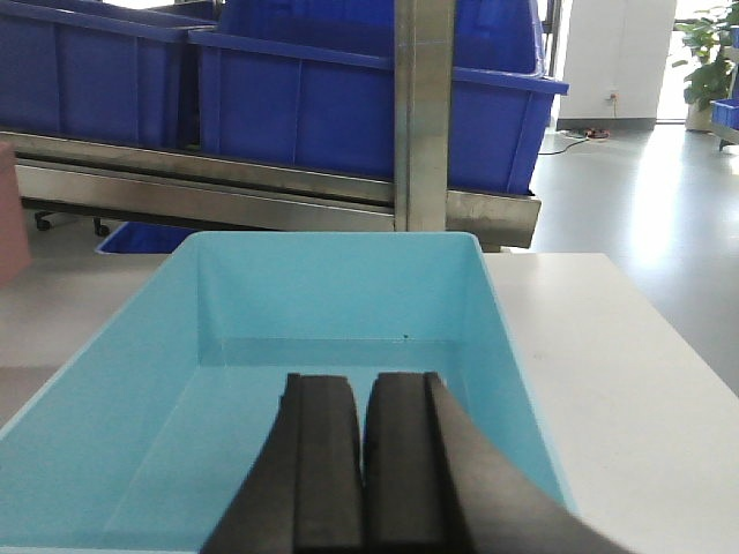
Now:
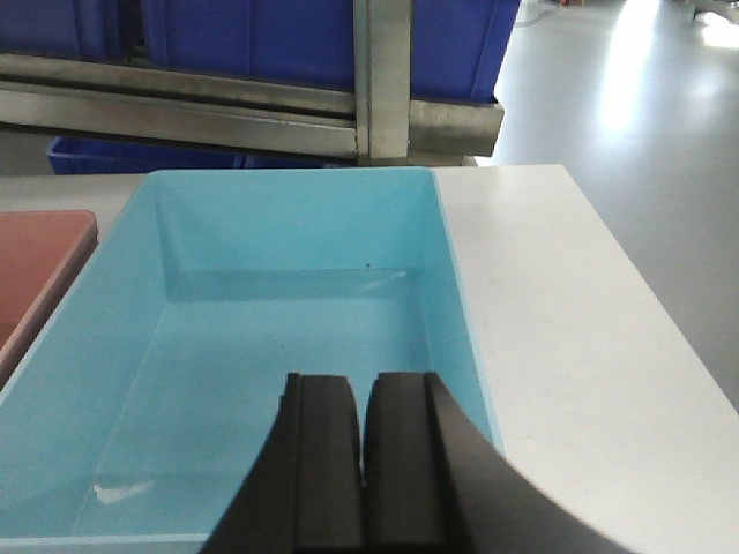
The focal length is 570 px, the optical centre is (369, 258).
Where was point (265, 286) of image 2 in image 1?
[299, 354]
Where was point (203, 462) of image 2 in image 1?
hidden
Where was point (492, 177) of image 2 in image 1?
[532, 261]
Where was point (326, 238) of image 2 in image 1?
[364, 305]
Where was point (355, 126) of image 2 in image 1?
[393, 213]
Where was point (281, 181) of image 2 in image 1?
[322, 245]
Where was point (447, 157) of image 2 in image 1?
[484, 246]
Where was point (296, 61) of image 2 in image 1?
[339, 152]
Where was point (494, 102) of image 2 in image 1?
[530, 194]
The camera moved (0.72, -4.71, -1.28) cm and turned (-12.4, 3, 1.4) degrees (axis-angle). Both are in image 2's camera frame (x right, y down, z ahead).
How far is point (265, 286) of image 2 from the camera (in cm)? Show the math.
In image 1: (299, 354)
Lens distortion: small
Without the rotation = (299, 354) rotated by (12.4, -3, -1.4) degrees = (270, 232)
Parallax in y = 232 - 286 = -54 px
Pixels from centre = 232 - 258 = -26 px
Depth = (focal length * move down - pixels from centre * move ahead) / parallax = (570 * (-4.71) - (-26) * (-1.28)) / (-54) = (-2684.7 - 33.28) / (-54) = -2717.98 / (-54) = 50.3 cm
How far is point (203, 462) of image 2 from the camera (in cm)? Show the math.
In image 1: hidden, so can't triangulate
Estimated depth ~ 36.5 cm
